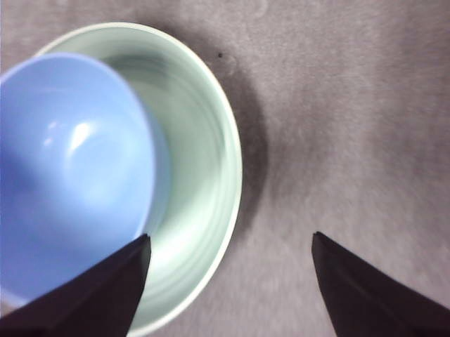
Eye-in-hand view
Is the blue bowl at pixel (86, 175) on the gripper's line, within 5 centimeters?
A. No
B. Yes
A
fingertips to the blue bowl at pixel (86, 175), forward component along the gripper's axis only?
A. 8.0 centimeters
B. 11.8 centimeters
B
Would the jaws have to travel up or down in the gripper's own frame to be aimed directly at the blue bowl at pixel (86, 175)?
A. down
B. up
A
